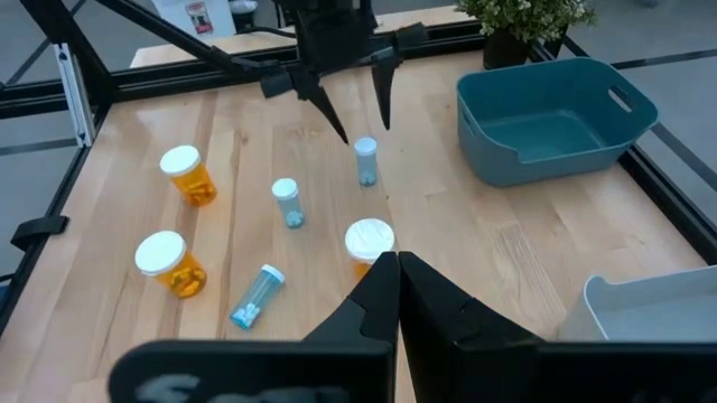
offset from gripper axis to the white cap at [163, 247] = left: 19.6 cm / down: 10.3 cm
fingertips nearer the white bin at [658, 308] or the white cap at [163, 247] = white cap
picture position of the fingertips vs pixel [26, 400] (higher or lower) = higher
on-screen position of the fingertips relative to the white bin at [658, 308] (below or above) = above
